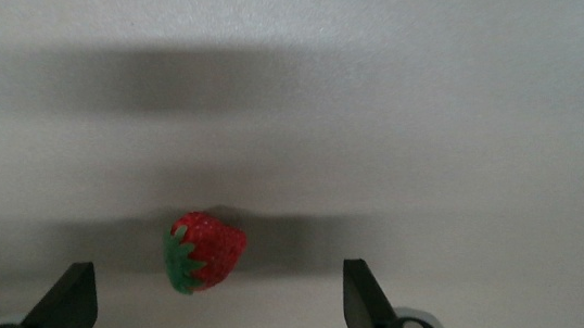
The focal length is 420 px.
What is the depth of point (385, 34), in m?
0.18
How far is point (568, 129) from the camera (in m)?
0.19
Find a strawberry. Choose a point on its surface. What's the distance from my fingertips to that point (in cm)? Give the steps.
Where the fingertips would meet: pixel (220, 267), depth ≈ 16.4 cm
Strawberry: pixel (203, 248), depth ≈ 17.2 cm
Ahead = object depth - fingertip depth = 17.2 - 16.4 = 0.8 cm
Right of the fingertips ≈ -0.7 cm
Down from the fingertips ≈ -0.5 cm
Total distance = √(ahead² + right² + down²) = √(0.8² + (-0.7)² + (-0.5)²) = 1.2 cm
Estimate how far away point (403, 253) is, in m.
0.20
